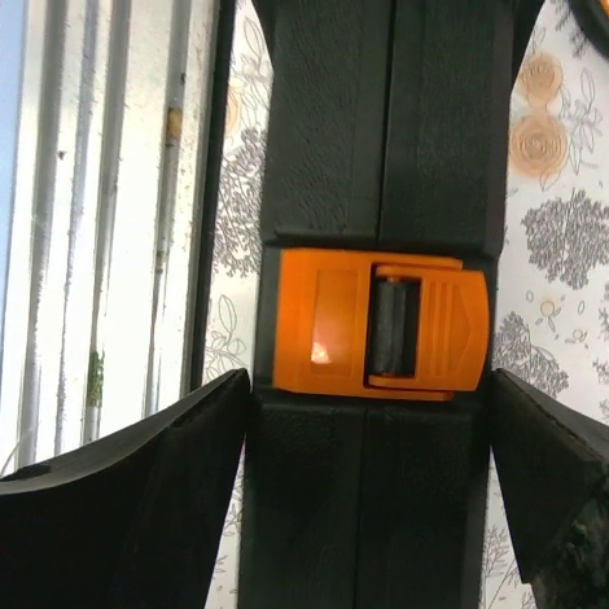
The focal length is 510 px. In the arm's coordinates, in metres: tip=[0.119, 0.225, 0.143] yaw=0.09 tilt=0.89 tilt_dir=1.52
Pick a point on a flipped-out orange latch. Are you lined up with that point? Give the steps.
Flipped-out orange latch: at (325, 327)
Where the gripper would land if it went straight down: (366, 380)
Gap right in the image ≈ -0.013 m
Gap up in the image ≈ 0.015 m
Image right, in the arm's axes = (cos(yaw), sin(yaw)) = (cos(0.09), sin(0.09)) = (0.996, 0.090)
Image up, in the arm's axes = (-sin(yaw), cos(yaw)) = (-0.090, 0.996)
Move = gap right × image right + gap up × image up = -0.013 × (0.996, 0.090) + 0.015 × (-0.090, 0.996) = (-0.014, 0.014) m
Goal = tip + move = (0.119, 0.225) + (-0.014, 0.014) = (0.105, 0.239) m
Length of the move = √((-0.014)² + 0.014²) = 0.01980 m
Lined up (within 0.02 m)? 0.01980 < 0.02, so yes
